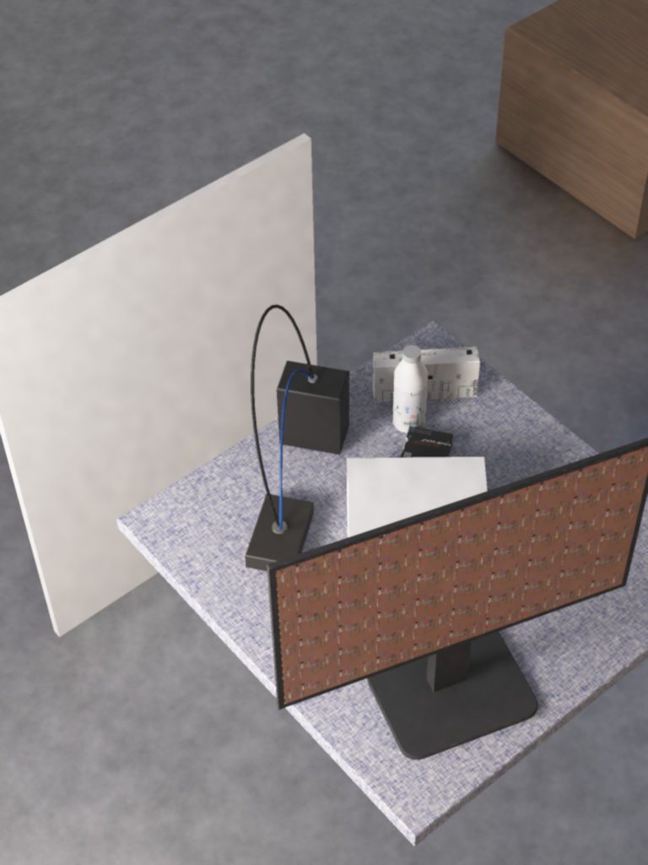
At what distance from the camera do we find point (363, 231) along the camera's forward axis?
13.398 feet

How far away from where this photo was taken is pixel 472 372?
2616mm

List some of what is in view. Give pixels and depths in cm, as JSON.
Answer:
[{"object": "monitor", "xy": [454, 598], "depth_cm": 207.8}, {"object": "box", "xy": [441, 368], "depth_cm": 260.3}]

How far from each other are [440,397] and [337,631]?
0.73 metres

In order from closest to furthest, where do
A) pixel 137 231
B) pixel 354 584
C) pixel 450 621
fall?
1. pixel 354 584
2. pixel 450 621
3. pixel 137 231

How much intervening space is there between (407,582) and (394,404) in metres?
0.63

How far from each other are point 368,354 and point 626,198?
81.9 cm

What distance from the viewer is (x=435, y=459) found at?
2467mm

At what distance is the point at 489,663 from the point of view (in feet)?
7.56

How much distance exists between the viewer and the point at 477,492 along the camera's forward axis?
2421 mm

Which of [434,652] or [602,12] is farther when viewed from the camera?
[602,12]

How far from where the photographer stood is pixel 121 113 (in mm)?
4423

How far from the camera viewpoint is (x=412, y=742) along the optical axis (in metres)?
2.22

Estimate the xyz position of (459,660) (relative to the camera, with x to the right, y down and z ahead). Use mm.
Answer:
(198, 332, 2231)

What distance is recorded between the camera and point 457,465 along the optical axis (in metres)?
2.46

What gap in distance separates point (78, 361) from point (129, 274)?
0.623 feet

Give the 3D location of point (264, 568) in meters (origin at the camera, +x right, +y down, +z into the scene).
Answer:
(-0.094, 0.216, 2.425)
